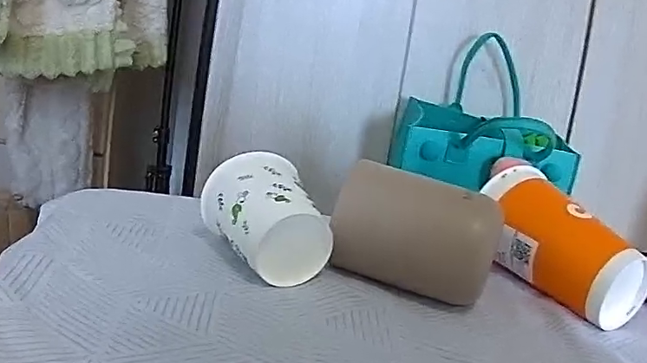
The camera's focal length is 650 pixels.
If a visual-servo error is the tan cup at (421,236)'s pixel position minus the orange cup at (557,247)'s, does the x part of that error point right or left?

Left.

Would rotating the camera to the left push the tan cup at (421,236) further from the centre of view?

Yes.

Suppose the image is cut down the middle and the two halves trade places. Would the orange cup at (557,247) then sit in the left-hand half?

Yes.

